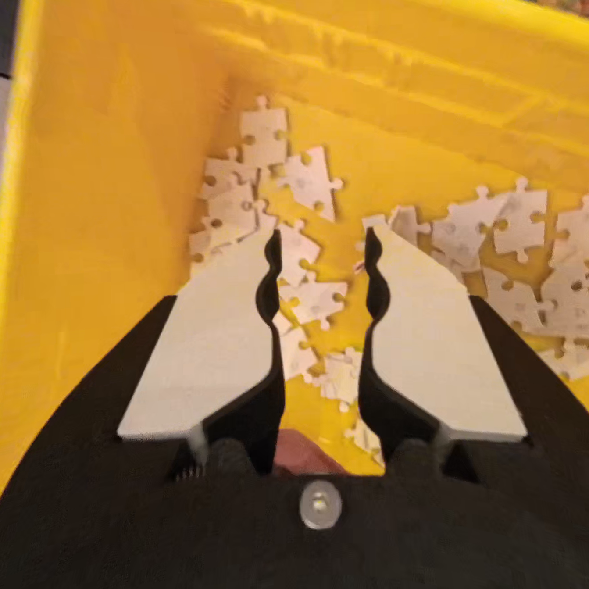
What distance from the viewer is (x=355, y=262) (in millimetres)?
190

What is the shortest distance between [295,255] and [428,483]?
151 millimetres

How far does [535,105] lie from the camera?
99mm

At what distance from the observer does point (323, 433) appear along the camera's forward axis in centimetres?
22.3

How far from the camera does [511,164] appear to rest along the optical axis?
0.506ft

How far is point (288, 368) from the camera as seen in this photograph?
0.213 metres

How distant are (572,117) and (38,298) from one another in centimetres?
18.8

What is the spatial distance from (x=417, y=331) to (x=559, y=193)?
145mm

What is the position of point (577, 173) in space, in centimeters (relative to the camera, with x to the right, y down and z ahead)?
(12.4, -5.3, 13.9)

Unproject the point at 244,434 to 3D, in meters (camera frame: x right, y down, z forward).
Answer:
(-0.009, 0.027, 0.074)

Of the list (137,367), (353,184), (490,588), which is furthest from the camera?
(353,184)

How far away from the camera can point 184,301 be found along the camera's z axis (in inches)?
3.68

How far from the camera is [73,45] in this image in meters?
0.104

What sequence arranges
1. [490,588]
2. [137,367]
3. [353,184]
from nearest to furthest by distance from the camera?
[490,588]
[137,367]
[353,184]

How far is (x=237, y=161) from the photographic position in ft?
0.613

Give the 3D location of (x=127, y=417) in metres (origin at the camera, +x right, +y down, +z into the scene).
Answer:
(-0.030, 0.022, 0.069)

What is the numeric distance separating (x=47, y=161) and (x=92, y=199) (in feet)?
0.075

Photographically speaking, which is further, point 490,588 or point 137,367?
point 137,367

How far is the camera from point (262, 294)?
96 mm
